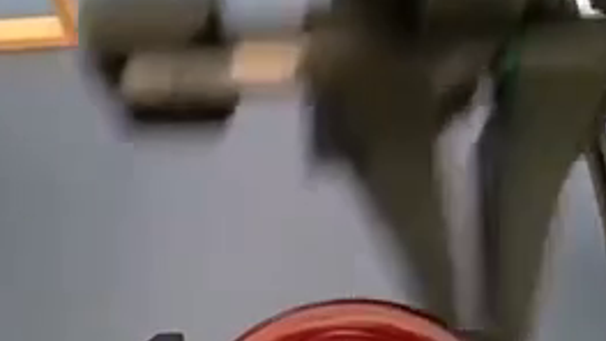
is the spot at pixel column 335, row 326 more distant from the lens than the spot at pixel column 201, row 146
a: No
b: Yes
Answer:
a
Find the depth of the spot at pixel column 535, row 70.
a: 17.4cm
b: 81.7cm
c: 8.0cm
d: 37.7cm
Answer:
a
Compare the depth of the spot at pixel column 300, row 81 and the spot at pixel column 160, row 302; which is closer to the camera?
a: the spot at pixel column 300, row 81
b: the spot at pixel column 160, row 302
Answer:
a
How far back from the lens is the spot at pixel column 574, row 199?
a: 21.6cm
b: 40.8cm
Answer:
b
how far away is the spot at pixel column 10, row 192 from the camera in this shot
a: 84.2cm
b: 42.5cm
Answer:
b
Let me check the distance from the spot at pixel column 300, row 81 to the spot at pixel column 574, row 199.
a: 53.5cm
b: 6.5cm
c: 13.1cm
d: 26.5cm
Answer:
d
